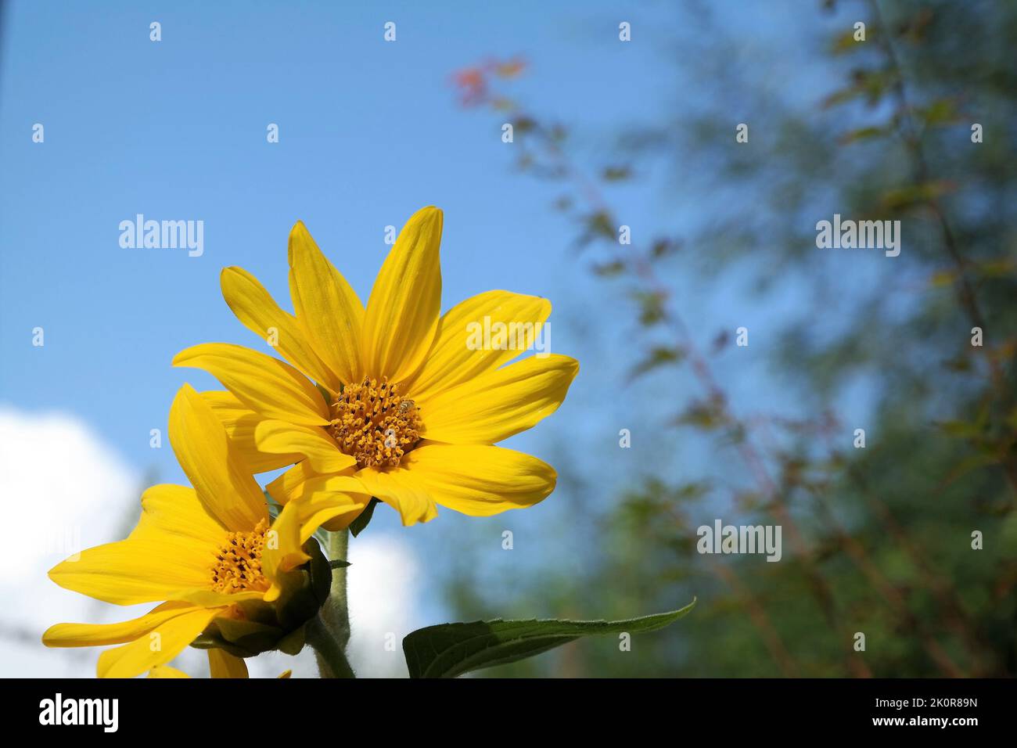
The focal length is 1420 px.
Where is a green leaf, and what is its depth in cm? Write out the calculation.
Pixel: (507, 640)
Endpoints: (407, 656), (691, 608)
Size in pixels = √((691 − 407)² + (656 − 608)²) = 288 px
True size ≈ 5.5 cm
Distance from the camera = focal length × true size ÷ size in pixels = 1420 × 5.5 ÷ 288 = 27.1 cm
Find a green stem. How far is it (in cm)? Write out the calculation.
Pixel: (332, 616)
Endpoints: (329, 677), (339, 530)
Size in pixels = √((339 − 329)² + (677 − 530)²) = 147 px
True size ≈ 2.8 cm
Distance from the camera = focal length × true size ÷ size in pixels = 1420 × 2.8 ÷ 147 = 27.0 cm
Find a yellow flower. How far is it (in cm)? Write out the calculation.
Pixel: (387, 385)
Endpoints: (177, 354), (546, 415)
Size in pixels = √((546 − 177)² + (415 − 354)²) = 374 px
True size ≈ 7.4 cm
Distance from the camera = focal length × true size ÷ size in pixels = 1420 × 7.4 ÷ 374 = 28.1 cm
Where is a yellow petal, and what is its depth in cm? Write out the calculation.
Pixel: (406, 300)
Endpoints: (386, 375), (428, 209)
Size in pixels = √((428 − 386)² + (375 − 209)²) = 171 px
True size ≈ 3.5 cm
Distance from the camera = focal length × true size ÷ size in pixels = 1420 × 3.5 ÷ 171 = 29.1 cm
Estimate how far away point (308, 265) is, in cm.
28.3
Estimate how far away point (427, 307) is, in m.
0.29
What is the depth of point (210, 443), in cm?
26.6
